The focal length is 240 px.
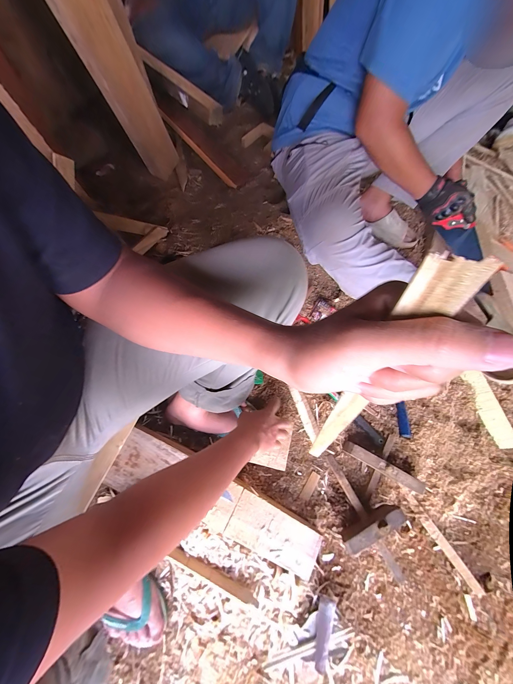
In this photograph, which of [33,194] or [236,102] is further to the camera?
[236,102]

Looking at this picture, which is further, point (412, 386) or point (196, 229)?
point (196, 229)

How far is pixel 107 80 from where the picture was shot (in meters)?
0.649

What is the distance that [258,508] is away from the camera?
0.521m

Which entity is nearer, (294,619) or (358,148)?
(294,619)

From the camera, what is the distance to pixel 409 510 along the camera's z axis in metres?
0.584

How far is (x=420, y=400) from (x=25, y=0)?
1554 millimetres

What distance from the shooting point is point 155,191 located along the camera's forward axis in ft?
2.881

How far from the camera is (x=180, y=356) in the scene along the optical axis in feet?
1.084

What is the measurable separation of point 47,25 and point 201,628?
63.25 inches

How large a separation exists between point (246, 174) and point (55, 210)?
0.950 meters

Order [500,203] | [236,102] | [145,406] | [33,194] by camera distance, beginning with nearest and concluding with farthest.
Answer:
[33,194] → [145,406] → [500,203] → [236,102]

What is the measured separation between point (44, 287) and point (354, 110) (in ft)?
2.749

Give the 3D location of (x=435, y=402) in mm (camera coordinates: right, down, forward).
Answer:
(510, 172, 677)

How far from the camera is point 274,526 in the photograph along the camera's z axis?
20.16 inches

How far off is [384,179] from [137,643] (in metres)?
1.349

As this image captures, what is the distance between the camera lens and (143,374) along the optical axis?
350 millimetres

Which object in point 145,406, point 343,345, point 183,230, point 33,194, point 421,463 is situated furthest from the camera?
point 183,230

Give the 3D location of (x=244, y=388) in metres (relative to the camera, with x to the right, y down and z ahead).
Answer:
(-0.027, 0.101, 0.514)

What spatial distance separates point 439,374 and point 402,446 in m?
0.636

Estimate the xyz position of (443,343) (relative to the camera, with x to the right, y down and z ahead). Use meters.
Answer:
(0.076, 0.001, 0.097)

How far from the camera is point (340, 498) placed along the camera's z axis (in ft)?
1.934

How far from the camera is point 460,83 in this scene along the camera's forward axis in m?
0.570
